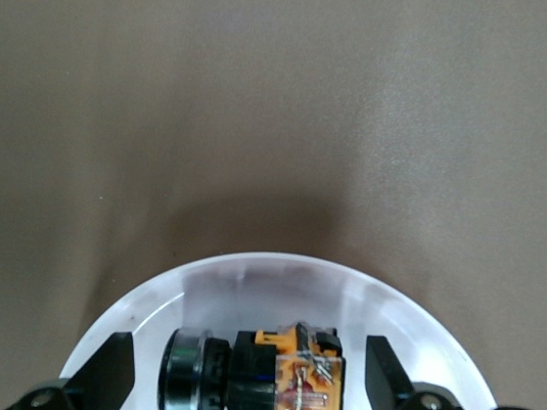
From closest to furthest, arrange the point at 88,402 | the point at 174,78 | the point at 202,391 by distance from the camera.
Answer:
the point at 88,402 < the point at 202,391 < the point at 174,78

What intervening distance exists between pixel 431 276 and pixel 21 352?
0.182 m

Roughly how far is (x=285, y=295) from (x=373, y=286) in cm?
3.6

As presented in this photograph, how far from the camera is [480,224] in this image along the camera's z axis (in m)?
0.156

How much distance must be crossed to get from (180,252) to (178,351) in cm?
4.1

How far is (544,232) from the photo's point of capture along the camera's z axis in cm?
15.4

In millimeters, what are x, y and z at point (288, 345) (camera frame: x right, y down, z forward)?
(6, 52, 148)

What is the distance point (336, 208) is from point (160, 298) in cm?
7.9

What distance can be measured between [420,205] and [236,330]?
0.091 m

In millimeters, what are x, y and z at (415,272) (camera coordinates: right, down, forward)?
(58, 27, 160)

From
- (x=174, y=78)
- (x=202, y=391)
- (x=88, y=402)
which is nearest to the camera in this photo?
(x=88, y=402)

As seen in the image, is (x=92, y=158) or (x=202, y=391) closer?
(x=202, y=391)

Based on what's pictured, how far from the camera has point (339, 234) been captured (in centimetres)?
16.1

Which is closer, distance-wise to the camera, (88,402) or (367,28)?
(88,402)

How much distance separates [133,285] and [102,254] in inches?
0.75

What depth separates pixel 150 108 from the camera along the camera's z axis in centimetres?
16.3

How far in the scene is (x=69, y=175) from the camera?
6.66 inches

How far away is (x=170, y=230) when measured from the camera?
0.167m

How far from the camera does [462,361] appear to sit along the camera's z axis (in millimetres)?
143

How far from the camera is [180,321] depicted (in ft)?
0.539

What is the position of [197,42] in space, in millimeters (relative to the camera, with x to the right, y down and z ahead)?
(-31, -66, 159)

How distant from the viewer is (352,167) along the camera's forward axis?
0.158m
